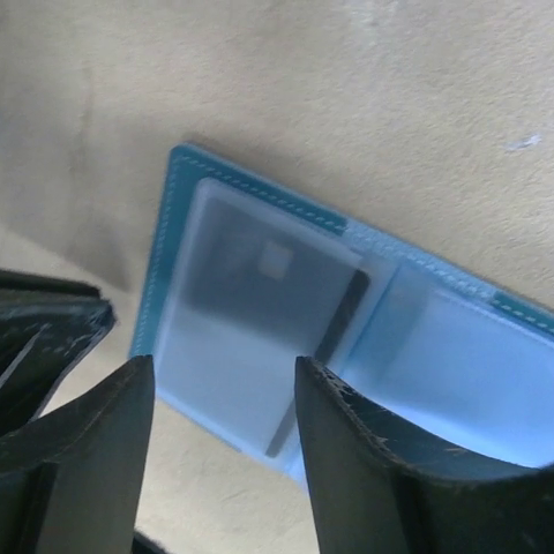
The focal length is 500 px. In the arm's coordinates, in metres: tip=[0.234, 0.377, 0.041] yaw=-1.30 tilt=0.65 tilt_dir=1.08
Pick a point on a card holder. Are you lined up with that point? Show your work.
Card holder: at (282, 283)
Where the gripper would land if lowered vertically: (257, 338)
Offset right in the picture ≈ 0.008 m
Offset up in the picture ≈ 0.022 m
Picture right, in the arm's axes = (cos(yaw), sin(yaw)) = (cos(-1.30), sin(-1.30)) = (0.267, -0.964)
Picture up, in the arm's axes = (-sin(yaw), cos(yaw)) = (0.964, 0.267)
Move = offset right * picture right + offset up * picture up = 0.008 * (0.267, -0.964) + 0.022 * (0.964, 0.267) = (0.023, -0.002) m
Goal = tip + move = (0.234, 0.377) + (0.023, -0.002) = (0.257, 0.375) m
Length of the move = sqrt(0.023^2 + (-0.002)^2) = 0.023 m
Lined up (within 0.02 m)? 0.023 >= 0.02, so no
